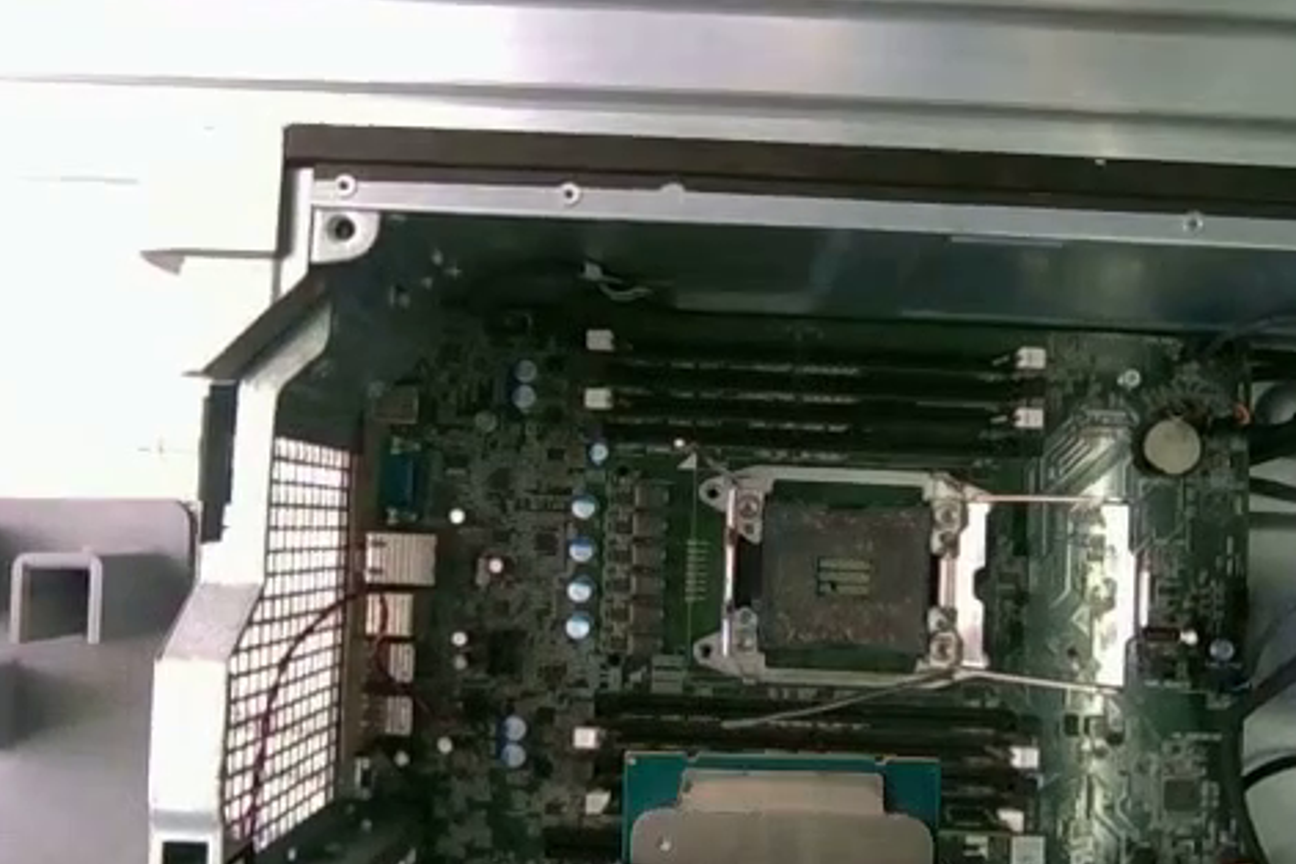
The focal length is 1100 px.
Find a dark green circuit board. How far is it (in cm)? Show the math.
Location: (686, 515)
Opposite edges: (388, 632), (1231, 684)
Apparent size = sqrt((1231 - 388)^2 + (684 - 632)^2) = 845 px
Actual size: about 29.5 cm
Distance from the camera = focal length * actual size / apparent size = 1100 * 29.5 / 845 = 38.4 cm
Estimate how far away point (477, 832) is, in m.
0.382
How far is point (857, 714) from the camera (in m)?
0.381
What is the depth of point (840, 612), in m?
0.382
